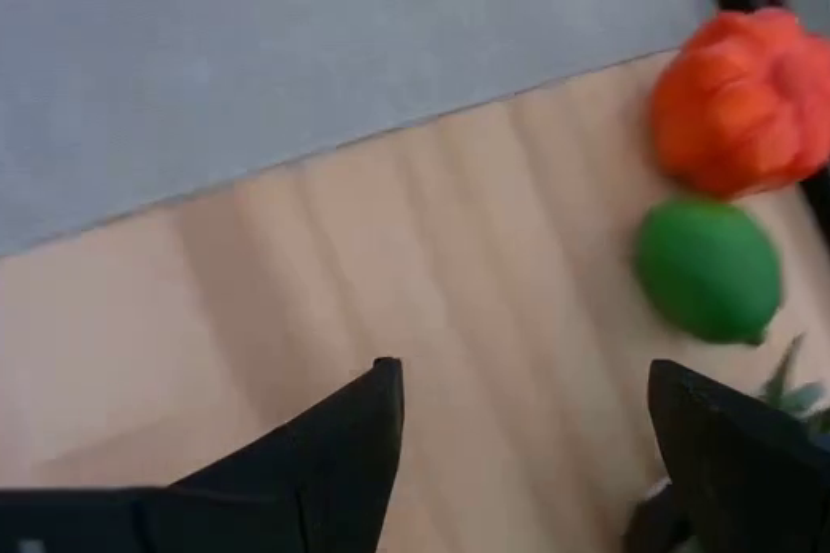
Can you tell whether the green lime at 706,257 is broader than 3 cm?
Yes
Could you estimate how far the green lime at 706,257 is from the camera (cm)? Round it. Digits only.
20
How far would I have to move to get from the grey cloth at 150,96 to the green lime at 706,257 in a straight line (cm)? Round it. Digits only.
22
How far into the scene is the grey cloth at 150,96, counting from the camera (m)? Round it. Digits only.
0.20
